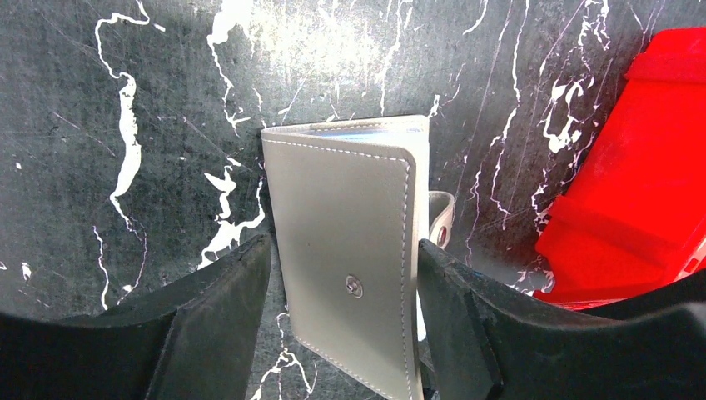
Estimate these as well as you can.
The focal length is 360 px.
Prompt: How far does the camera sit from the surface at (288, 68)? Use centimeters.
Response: 15.0

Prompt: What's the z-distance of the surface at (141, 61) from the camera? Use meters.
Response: 0.132

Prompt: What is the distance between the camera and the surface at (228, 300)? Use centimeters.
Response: 9.7

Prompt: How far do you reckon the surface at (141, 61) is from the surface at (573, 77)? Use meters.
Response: 0.215

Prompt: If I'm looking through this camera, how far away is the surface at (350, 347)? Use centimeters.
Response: 16.5

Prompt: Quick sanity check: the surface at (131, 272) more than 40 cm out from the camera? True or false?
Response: False.

